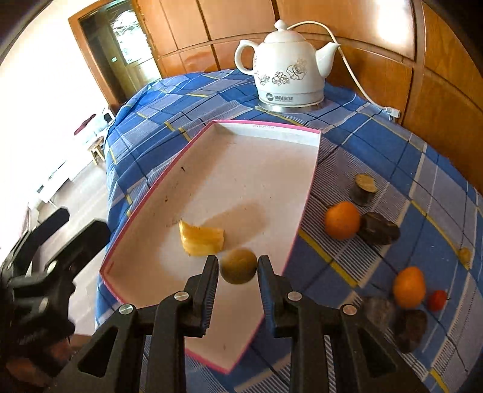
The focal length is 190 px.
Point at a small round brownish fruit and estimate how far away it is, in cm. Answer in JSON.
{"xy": [238, 266], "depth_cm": 11.1}
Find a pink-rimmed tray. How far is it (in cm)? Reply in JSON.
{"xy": [271, 186], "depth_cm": 22.5}
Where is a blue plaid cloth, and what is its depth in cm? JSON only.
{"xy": [377, 145], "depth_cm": 23.4}
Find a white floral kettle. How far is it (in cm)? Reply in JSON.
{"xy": [287, 69], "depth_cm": 25.2}
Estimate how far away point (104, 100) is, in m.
1.689
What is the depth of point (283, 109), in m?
0.327
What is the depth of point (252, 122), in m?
0.271
